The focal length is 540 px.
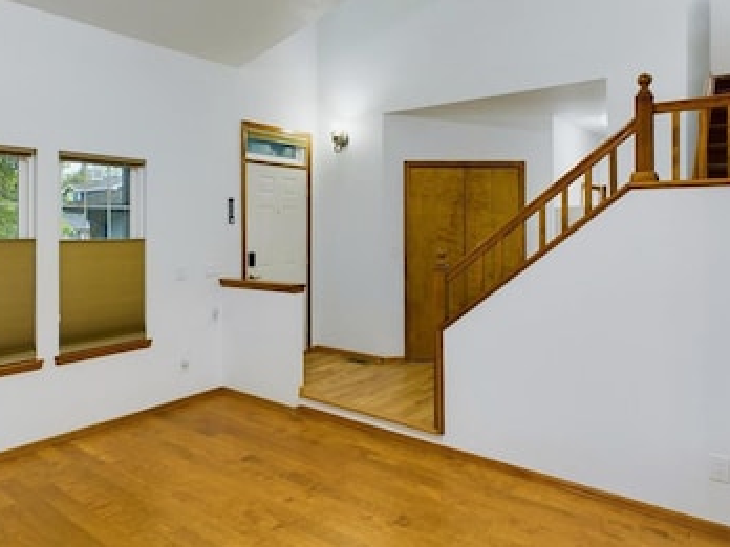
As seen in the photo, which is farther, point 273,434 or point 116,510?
point 273,434

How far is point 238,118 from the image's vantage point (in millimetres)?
4815

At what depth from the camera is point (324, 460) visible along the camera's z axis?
3.57m

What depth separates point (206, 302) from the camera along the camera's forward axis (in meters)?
4.64

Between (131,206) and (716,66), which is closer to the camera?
(131,206)

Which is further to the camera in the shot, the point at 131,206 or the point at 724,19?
the point at 724,19

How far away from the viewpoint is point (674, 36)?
394 cm

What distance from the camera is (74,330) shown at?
3692mm

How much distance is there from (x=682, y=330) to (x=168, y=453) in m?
3.07

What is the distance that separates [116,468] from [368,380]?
2239 millimetres

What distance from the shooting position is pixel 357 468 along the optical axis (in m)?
3.48

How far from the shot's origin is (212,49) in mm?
4249

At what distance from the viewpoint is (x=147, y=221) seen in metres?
4.07

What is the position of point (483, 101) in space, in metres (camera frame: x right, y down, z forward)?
(1.00, -1.53, 4.80)

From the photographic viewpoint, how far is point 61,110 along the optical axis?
3425mm

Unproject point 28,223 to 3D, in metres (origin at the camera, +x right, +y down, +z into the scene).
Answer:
(-2.28, -0.34, 3.38)

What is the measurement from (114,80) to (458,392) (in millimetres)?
3289

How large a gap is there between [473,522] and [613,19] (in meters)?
3.59

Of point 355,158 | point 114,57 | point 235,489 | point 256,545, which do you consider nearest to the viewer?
point 256,545

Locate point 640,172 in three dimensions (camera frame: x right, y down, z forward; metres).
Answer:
(1.44, -0.55, 3.04)

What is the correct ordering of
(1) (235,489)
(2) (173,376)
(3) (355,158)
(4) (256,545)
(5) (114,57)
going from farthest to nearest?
(3) (355,158)
(2) (173,376)
(5) (114,57)
(1) (235,489)
(4) (256,545)

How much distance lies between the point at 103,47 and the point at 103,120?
54 centimetres

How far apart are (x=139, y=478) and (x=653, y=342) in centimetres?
296
